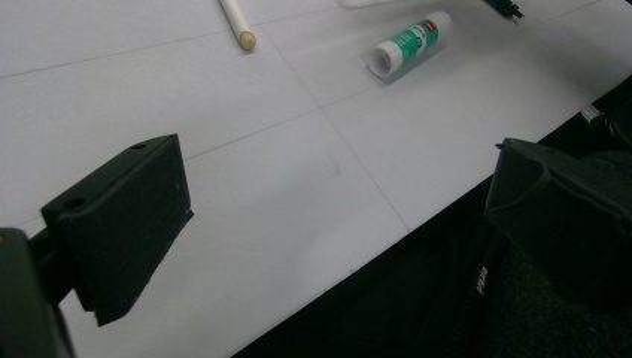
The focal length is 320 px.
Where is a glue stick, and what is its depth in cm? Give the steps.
Pixel: (413, 41)
Opposite edges: (402, 32), (417, 54)
Span in pixels = sqrt((417 - 402)^2 + (54 - 32)^2) = 27 px
Real span: about 2.2 cm
Distance = focal length * real span / span in pixels = 320 * 2.2 / 27 = 26.1 cm
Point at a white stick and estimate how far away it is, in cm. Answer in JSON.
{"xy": [246, 39], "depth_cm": 23.7}
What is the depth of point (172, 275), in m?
0.163
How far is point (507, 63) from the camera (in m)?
0.328
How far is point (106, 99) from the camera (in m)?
0.197
